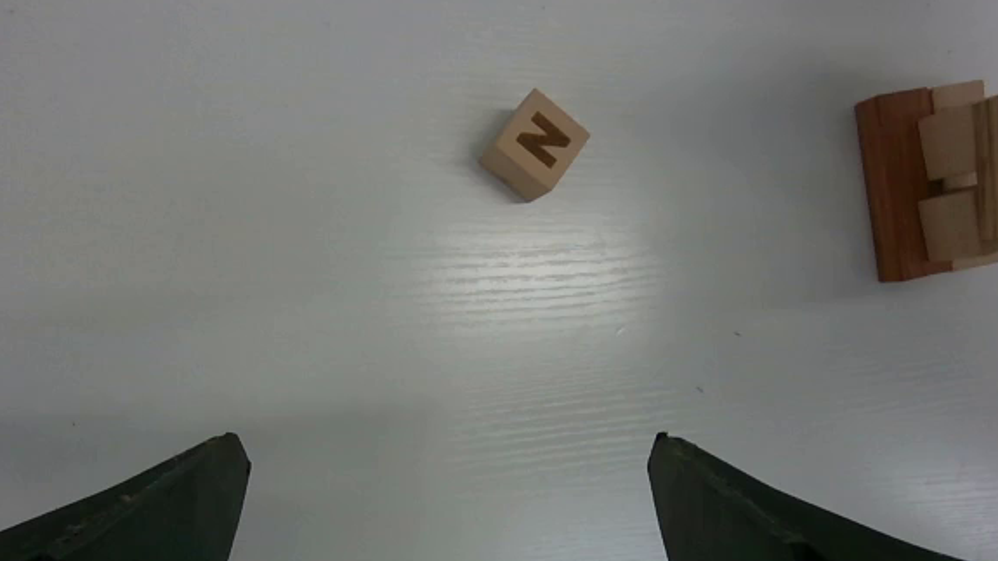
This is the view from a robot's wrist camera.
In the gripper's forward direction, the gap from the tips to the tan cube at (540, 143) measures 0.161 m.
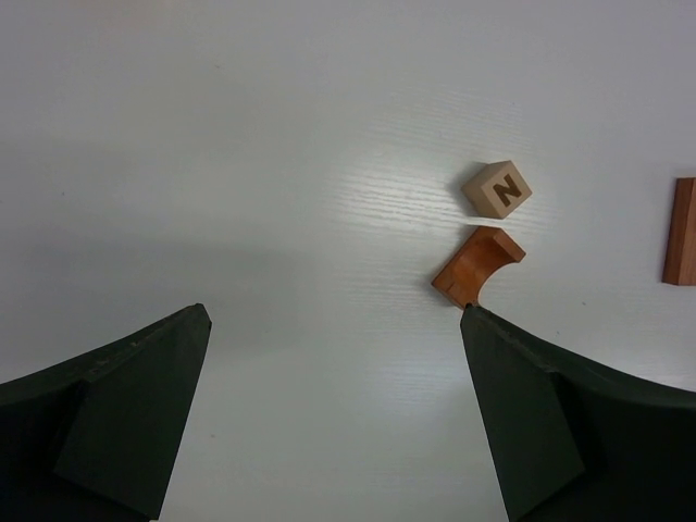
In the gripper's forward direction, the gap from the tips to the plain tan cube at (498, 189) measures 0.144 m.
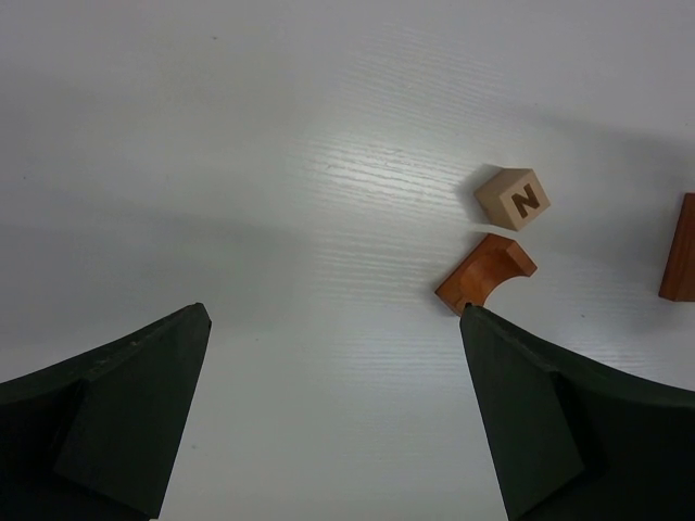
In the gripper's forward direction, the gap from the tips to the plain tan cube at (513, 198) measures 0.123 m.
